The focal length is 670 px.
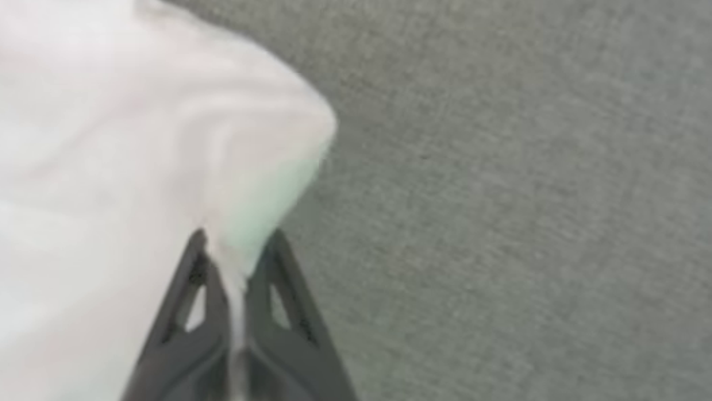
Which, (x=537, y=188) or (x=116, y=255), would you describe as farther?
(x=537, y=188)

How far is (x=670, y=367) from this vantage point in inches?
6.73

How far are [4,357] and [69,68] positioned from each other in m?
0.061

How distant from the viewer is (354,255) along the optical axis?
0.152 metres

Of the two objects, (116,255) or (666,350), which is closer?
(116,255)

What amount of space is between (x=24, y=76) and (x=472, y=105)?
3.86 inches

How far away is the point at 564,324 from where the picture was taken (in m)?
0.164

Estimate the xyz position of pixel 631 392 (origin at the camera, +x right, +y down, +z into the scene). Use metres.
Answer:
(0.065, 0.046, 0.169)

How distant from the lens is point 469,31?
0.157 meters

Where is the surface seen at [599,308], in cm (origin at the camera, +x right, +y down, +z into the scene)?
(5.6, 2.5, 16.6)

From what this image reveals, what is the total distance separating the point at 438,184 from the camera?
0.156m

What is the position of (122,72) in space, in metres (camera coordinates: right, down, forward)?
(-0.045, -0.025, 0.122)

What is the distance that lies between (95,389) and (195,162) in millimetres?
49

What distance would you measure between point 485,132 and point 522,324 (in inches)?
1.79

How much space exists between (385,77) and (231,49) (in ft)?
0.144

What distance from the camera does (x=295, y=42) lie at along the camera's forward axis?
0.484 ft

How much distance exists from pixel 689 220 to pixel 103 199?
135 mm

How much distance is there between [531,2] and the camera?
0.525 feet

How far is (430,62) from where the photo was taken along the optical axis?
6.09 inches

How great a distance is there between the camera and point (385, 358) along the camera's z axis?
0.508 ft
